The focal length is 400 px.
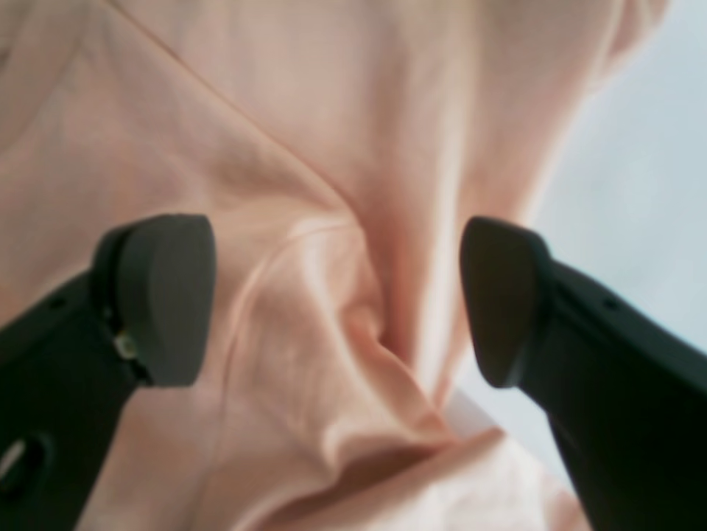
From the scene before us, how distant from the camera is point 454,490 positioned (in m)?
0.147

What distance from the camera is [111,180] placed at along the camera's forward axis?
157 millimetres

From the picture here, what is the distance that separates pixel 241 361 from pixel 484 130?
5.06 inches

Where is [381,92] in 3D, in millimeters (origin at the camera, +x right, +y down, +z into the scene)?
(11, -69, 162)

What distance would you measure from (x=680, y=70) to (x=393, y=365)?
0.532ft

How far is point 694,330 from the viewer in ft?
0.515

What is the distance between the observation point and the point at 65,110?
160mm

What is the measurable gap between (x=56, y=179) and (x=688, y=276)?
25.1 cm

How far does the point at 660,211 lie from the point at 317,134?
0.137 m

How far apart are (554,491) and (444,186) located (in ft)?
0.396

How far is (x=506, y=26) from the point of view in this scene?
0.165m

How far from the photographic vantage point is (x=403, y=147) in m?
0.158

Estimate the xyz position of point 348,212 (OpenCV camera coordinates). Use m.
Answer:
(-0.002, -0.021, 0.159)

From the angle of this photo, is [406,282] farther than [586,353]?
Yes

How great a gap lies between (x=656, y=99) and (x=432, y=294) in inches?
4.68

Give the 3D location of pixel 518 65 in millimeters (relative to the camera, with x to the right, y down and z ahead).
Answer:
(66, -80, 164)

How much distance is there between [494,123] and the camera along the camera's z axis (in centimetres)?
16.3

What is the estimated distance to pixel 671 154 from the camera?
0.162 meters

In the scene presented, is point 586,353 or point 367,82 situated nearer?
point 586,353

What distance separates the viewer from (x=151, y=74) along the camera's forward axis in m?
0.161

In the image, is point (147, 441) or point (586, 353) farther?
point (147, 441)
